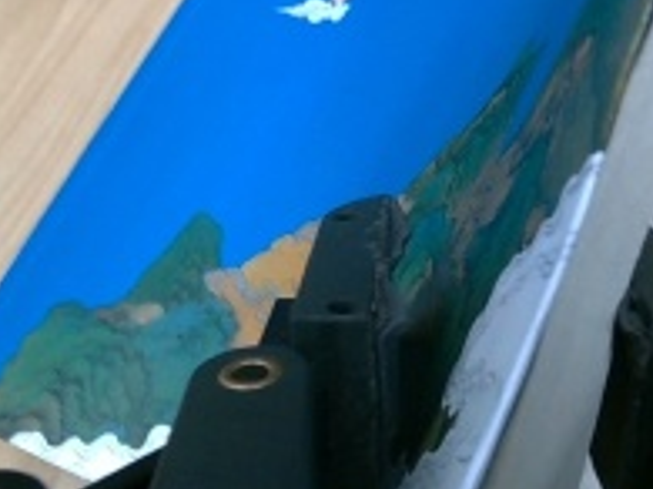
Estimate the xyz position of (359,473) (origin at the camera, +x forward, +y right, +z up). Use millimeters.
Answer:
(83, 4, -26)

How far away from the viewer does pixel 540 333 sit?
0.07 metres

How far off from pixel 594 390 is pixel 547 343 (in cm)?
1.1

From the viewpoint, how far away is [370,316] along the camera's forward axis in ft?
0.26

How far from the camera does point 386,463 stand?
8.4 centimetres

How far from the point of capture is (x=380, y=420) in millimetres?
82

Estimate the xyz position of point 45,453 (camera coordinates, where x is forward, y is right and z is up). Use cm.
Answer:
(17.7, -6.5, -4.9)

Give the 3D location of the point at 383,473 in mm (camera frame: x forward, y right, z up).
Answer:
(84, 7, -27)

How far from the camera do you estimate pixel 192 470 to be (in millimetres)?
63

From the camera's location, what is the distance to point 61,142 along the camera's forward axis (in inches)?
9.40

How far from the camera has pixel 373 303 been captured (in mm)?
83

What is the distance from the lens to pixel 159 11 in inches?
10.04

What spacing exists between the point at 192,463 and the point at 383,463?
2.7cm

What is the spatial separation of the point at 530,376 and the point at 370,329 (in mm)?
18

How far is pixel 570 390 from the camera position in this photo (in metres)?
0.08
